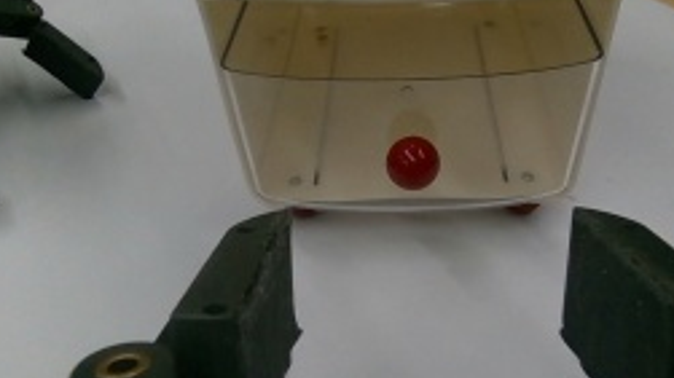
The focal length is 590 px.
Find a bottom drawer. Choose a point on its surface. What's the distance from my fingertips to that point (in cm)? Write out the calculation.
Where the fingertips would meet: at (426, 245), depth ≈ 11.2 cm
Bottom drawer: at (412, 140), depth ≈ 20.0 cm
Ahead = object depth − fingertip depth = 20.0 − 11.2 = 8.8 cm
Right of the fingertips ≈ 0.2 cm
Down from the fingertips ≈ -3.1 cm
Total distance = √(ahead² + right² + down²) = √(8.8² + 0.2² + (-3.1)²) = 9.3 cm
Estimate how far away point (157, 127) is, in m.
0.297
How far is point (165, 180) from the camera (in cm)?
26.8
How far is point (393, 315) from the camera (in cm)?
21.2
